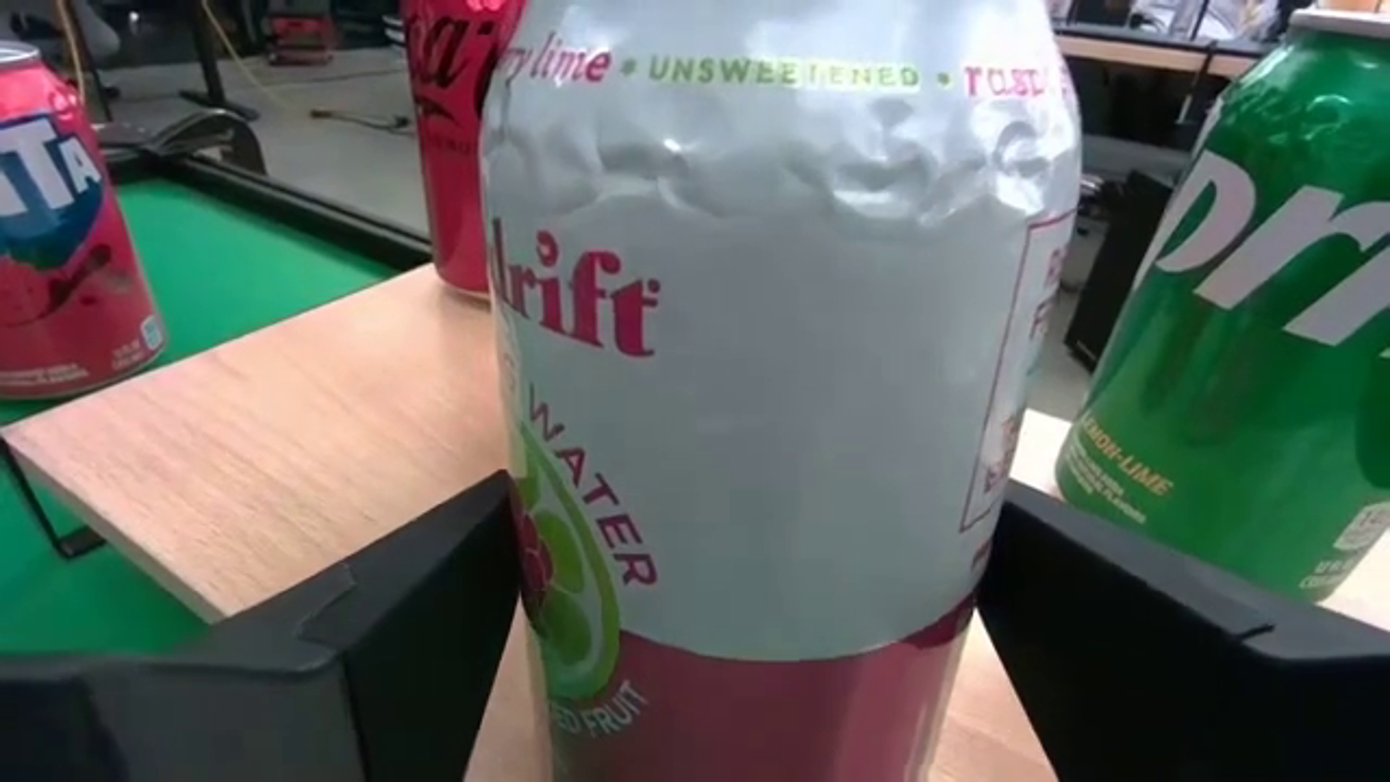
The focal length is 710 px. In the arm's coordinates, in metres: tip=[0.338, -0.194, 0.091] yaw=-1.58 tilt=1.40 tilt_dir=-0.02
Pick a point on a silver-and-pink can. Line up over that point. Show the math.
Silver-and-pink can: pixel (748, 372)
Going straight down, the gripper lands at: (732, 721)
Gap right in the picture ≈ -0.008 m, after correcting for the viewing angle (in raw pixels, the point is right of the landing spot)
Gap up in the picture ≈ -0.032 m, after correcting for the viewing angle (in raw pixels, the point is above the landing spot)
Picture right, in the arm's axes = (cos(yaw), sin(yaw)) = (cos(-1.58), sin(-1.58)) = (-0.009, -1.000)
Picture up, in the arm's axes = (-sin(yaw), cos(yaw)) = (1.000, -0.009)
Move = gap right × picture right + gap up × picture up = -0.008 × (-0.009, -1.000) + (-0.032) × (1.000, -0.009) = (-0.032, 0.008) m
Target = tip + move = (0.338, -0.194) + (-0.032, 0.008) = (0.306, -0.186) m
Distance to move = √((-0.032)² + 0.008²) = 0.033 m
Lined up before moving (within 0.02 m)? 0.033 ≥ 0.02, so no
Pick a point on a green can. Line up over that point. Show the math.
Green can: pixel (1249, 326)
Going straight down, the gripper lands at: (732, 721)
Gap right in the picture ≈ 0.098 m
Gap up in the picture ≈ 0.040 m
Picture right, in the arm's axes = (cos(yaw), sin(yaw)) = (cos(-1.58), sin(-1.58)) = (-0.009, -1.000)
Picture up, in the arm's axes = (-sin(yaw), cos(yaw)) = (1.000, -0.009)
Move = gap right × picture right + gap up × picture up = 0.098 × (-0.009, -1.000) + 0.040 × (1.000, -0.009) = (0.039, -0.098) m
Target = tip + move = (0.338, -0.194) + (0.039, -0.098) = (0.377, -0.292) m
Distance to move = √(0.039² + (-0.098)²) = 0.105 m
Lined up before moving (within 0.02 m)? 0.105 ≥ 0.02, so no
